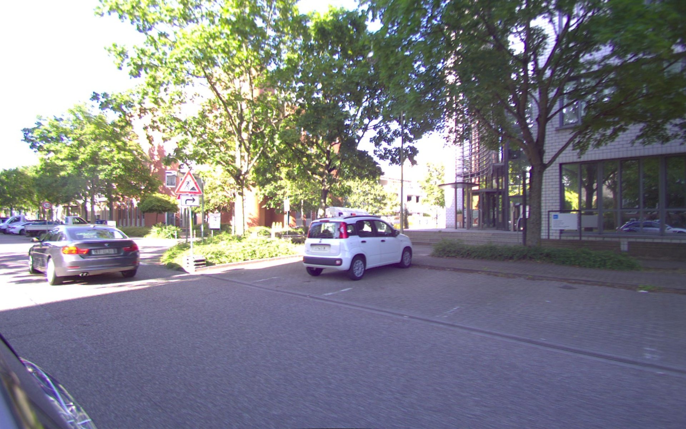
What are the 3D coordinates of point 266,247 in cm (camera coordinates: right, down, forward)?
(-269, 125, 1343)

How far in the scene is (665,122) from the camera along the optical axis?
34.6 feet

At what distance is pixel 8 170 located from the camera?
5702 cm

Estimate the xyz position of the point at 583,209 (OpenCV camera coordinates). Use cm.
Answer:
(1010, -15, 1462)

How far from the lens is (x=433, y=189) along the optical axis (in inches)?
1621

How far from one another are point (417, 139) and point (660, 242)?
9.57 metres

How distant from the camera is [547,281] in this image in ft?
26.0

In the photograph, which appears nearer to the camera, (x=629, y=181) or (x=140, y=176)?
(x=629, y=181)

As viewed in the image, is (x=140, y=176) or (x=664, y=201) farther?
(x=140, y=176)

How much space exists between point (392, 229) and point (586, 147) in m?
8.03

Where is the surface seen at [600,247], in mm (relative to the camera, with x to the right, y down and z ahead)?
(8514, 1060, 11529)

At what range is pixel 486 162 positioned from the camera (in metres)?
20.1

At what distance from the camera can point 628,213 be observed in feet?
44.9

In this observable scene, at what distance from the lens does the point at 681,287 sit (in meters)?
6.76

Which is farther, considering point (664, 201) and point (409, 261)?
point (664, 201)

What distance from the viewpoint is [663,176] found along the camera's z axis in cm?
1300

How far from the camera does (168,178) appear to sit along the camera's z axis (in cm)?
4954

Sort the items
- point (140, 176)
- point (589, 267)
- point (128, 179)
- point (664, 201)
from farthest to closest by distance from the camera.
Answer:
point (128, 179)
point (140, 176)
point (664, 201)
point (589, 267)

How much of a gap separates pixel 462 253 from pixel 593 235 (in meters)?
6.73

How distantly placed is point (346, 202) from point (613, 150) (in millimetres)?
35496

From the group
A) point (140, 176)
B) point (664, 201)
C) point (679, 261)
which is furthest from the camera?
point (140, 176)

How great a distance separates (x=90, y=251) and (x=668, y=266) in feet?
45.1

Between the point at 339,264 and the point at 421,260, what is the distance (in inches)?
157
